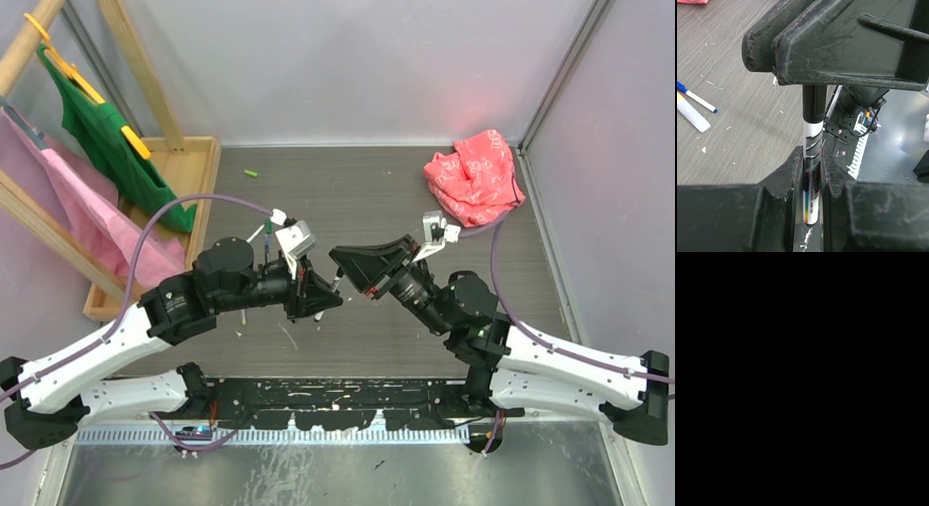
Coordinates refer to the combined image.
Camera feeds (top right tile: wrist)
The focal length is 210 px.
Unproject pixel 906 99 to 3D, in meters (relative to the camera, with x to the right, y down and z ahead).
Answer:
(0.339, -0.087, 0.657)

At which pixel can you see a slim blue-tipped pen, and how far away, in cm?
(693, 96), 43.5 cm

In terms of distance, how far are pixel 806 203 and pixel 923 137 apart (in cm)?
61.0

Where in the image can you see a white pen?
(812,194)

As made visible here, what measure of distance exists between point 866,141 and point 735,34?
1.449ft

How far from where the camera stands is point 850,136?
52.6cm

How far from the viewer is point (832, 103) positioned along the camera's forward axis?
1.791ft

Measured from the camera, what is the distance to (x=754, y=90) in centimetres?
49.4

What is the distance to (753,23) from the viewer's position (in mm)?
570

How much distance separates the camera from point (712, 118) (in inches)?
17.23

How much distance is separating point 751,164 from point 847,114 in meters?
0.270

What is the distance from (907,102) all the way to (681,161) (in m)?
0.643

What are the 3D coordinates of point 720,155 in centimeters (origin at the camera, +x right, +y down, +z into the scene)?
(-16.4, 5.9, 41.6)

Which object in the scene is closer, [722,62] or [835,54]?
[835,54]

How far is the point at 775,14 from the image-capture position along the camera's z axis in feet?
0.226

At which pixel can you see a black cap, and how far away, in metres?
(814, 102), 0.100 metres

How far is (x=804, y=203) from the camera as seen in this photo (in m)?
0.135

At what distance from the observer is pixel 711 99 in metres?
0.453

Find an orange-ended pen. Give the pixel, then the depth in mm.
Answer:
(686, 109), 412 mm

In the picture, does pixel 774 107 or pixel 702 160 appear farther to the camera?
pixel 774 107
